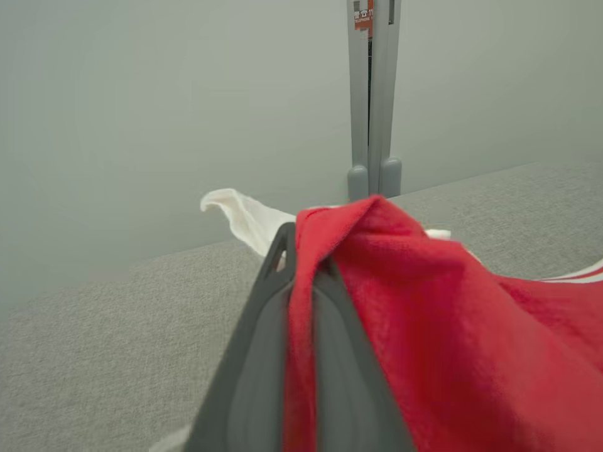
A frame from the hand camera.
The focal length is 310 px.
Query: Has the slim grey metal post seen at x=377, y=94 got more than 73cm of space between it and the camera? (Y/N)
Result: N
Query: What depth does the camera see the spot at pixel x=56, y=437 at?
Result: 16.6cm
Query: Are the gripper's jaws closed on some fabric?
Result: Yes, they are.
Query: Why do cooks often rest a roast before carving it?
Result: Resting lets the juices settle so that less liquid runs out when the meat is cut.
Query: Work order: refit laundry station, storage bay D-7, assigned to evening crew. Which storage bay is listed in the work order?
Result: Bay D-7
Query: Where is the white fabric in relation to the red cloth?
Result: Some of the white fabric is behind the red cloth, sticking out to its left.
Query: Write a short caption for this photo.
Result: A gripper lifts a piece of cloth in a plain room with a grey textured floor.
